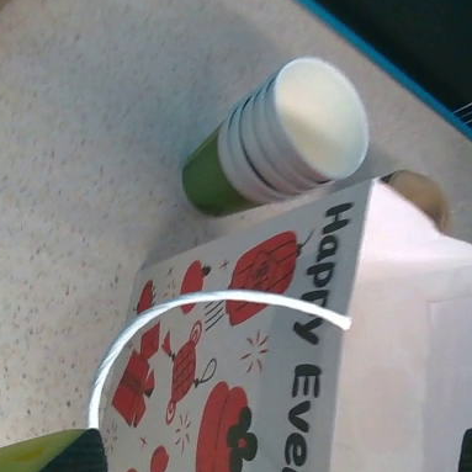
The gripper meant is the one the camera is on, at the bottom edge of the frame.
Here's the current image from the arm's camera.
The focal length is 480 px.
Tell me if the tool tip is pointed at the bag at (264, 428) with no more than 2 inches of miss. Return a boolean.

false

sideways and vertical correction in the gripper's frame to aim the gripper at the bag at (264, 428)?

It's 8 millimetres left and 82 millimetres down.

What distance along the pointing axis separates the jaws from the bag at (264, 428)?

91 millimetres ahead.

